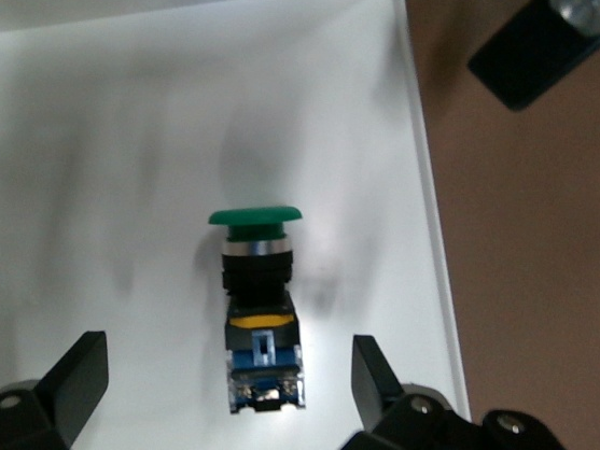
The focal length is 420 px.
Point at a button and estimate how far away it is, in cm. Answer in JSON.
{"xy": [260, 305], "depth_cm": 16.3}
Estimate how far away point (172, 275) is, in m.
0.197
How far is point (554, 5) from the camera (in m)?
0.130
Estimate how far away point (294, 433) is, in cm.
19.7
